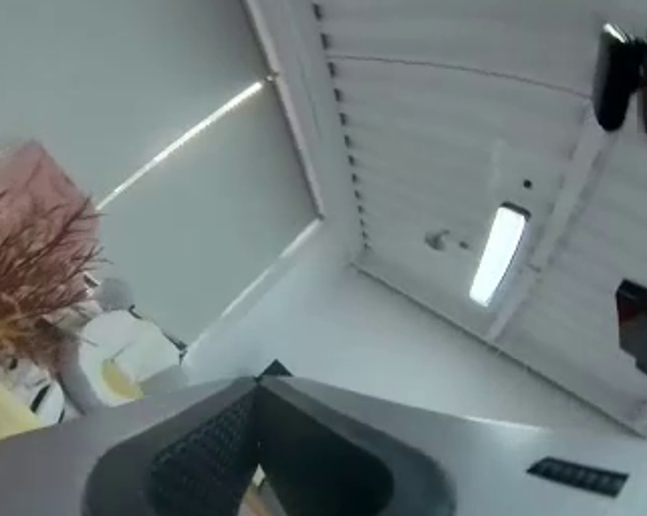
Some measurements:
Prompt: how far between the surface at column 190, row 222 and the surface at column 226, row 83
Response: 1.10 metres

Prompt: ok so the surface at column 365, row 224 and the surface at column 226, row 83, which one is further away from the camera in this shot
Response: The surface at column 365, row 224

Prompt: What's the length of the vector from the surface at column 281, row 228 to the surface at column 365, row 224?
Response: 1.11 metres

Prompt: camera to the surface at column 281, row 228 distance pls
Response: 3.02 metres

Prompt: how far away is the surface at column 484, row 321 from the surface at column 261, row 170
Response: 2.77 metres

Prompt: Let me know the depth of the surface at column 261, row 170.
Response: 2.50 metres

Prompt: Estimate the camera's range to the surface at column 190, row 222.
Response: 2.19 metres

Prompt: Can you tell how far the surface at column 472, row 307 is from the camera?
Response: 3.32 metres

